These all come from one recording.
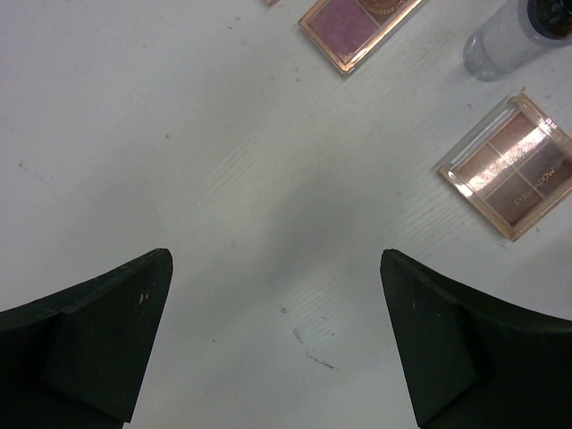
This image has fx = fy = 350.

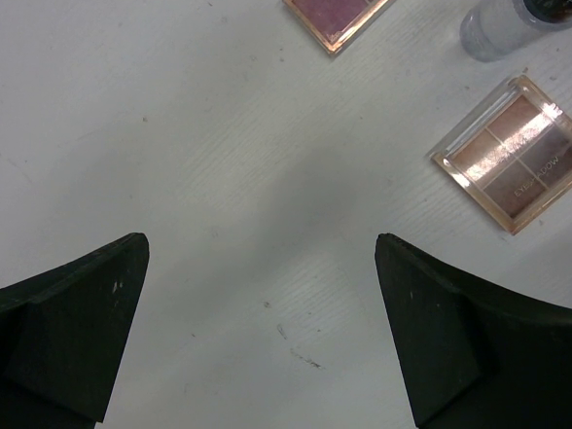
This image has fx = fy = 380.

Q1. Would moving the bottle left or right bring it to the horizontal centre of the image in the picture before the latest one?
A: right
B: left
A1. B

